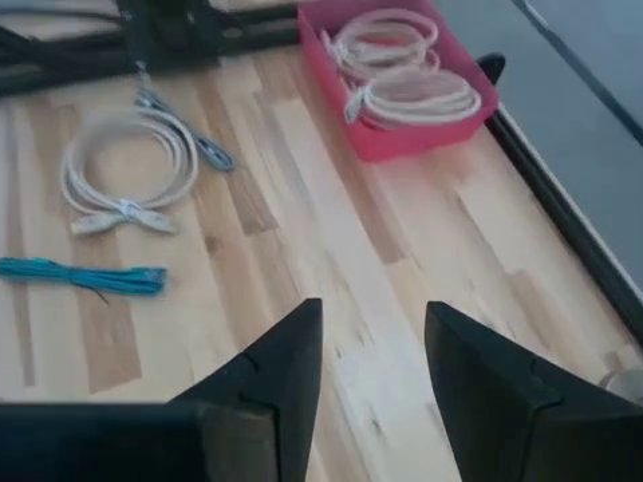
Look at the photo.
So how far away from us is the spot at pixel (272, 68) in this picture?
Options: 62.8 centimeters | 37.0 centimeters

62.8 centimeters

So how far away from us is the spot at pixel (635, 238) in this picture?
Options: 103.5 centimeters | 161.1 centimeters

161.1 centimeters

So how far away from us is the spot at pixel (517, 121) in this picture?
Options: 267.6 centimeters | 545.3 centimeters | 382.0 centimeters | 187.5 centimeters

187.5 centimeters

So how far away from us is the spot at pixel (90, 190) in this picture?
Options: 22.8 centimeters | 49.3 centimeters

49.3 centimeters

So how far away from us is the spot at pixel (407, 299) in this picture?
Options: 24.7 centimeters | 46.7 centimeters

46.7 centimeters

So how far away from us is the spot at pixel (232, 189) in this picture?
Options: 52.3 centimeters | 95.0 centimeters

52.3 centimeters

